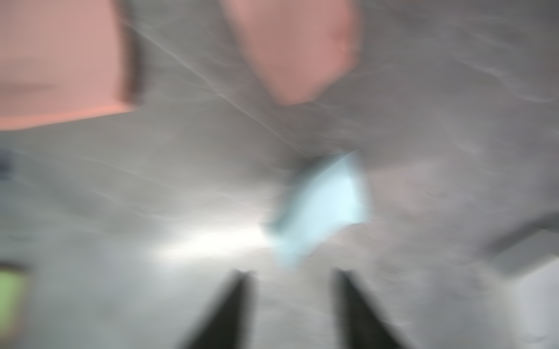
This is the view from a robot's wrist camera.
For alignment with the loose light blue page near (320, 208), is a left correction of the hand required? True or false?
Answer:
False.
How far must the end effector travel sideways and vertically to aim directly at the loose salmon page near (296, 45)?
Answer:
Right: 0.3 cm, up: 9.8 cm.
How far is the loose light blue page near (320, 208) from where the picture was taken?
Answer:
Around 14.0 cm.
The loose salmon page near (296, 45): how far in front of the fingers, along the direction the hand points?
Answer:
Around 7.2 cm.
